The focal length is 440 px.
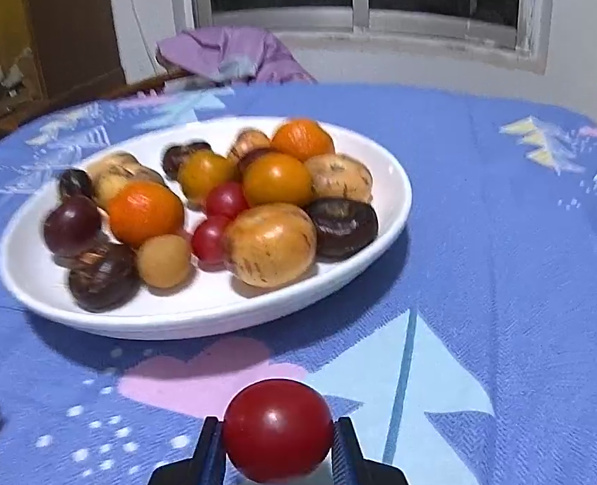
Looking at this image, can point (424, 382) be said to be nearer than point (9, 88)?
Yes

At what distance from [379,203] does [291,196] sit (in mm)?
58

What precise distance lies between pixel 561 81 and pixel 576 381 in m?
1.335

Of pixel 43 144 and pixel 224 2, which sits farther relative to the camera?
pixel 224 2

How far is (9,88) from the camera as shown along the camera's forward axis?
128.2cm

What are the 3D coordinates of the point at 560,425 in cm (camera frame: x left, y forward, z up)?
(-11.5, 15.1, -7.3)

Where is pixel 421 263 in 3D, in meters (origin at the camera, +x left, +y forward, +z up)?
(-0.072, 0.248, -0.011)

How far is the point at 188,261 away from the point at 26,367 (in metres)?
0.105

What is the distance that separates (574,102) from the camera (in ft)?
3.810

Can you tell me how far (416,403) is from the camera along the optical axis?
0.168 meters

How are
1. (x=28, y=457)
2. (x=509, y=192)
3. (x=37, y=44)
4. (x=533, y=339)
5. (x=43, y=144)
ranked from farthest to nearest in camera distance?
(x=37, y=44)
(x=43, y=144)
(x=509, y=192)
(x=533, y=339)
(x=28, y=457)

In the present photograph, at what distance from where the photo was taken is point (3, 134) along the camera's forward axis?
3.092 ft

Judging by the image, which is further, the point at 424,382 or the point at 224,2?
the point at 224,2

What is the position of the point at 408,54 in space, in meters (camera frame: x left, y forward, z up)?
(-0.340, 1.241, 0.596)

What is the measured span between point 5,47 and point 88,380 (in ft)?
4.854

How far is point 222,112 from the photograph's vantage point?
19.22 inches

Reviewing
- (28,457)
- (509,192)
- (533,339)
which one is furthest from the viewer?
(509,192)

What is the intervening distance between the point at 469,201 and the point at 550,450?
203mm

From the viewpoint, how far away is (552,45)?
108.9 cm

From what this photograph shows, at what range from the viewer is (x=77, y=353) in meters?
0.197

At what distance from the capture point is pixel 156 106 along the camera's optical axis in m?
0.546

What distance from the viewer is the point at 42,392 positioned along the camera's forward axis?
17.5 centimetres

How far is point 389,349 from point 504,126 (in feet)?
1.210
